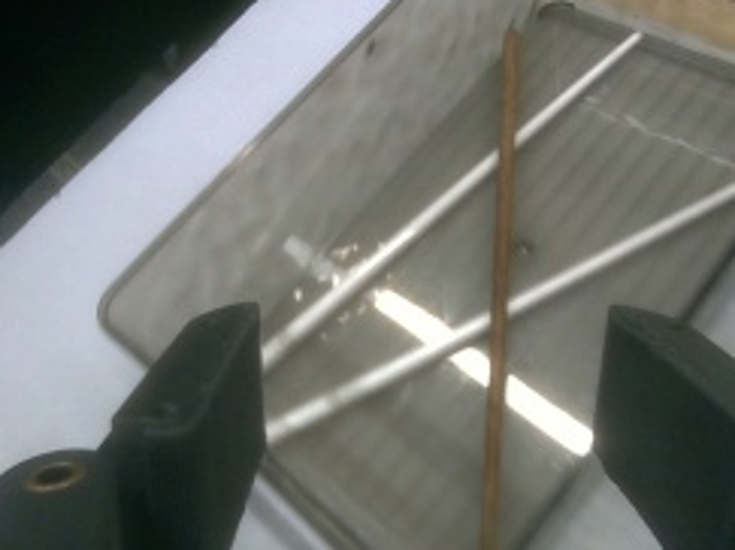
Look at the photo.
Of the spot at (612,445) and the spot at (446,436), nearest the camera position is the spot at (612,445).
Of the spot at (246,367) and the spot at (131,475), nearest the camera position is the spot at (131,475).
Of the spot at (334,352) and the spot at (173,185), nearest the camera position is the spot at (334,352).
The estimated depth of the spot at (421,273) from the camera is 11.0in.
